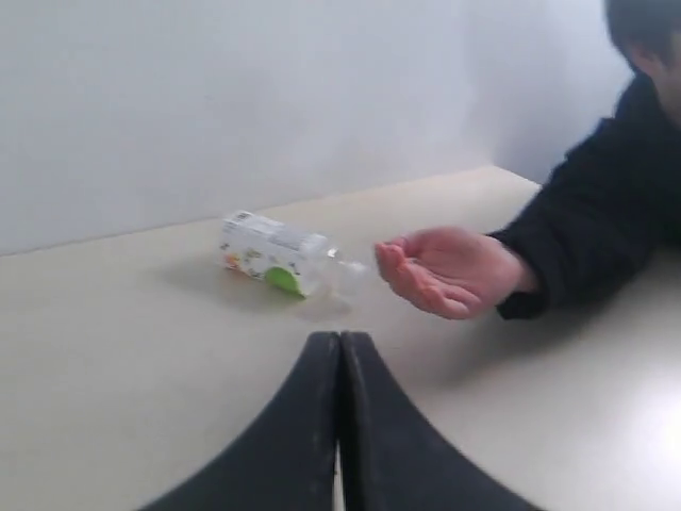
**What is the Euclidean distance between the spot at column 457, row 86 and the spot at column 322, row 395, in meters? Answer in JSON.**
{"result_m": 0.848}

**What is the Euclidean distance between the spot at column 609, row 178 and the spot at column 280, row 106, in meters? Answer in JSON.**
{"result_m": 0.418}

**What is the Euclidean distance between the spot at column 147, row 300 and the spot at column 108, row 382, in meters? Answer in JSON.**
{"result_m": 0.117}

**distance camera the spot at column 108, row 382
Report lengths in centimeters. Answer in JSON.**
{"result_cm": 44.0}

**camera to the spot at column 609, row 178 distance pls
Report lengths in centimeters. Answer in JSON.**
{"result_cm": 63.7}

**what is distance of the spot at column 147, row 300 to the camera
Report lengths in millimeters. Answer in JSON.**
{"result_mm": 543}

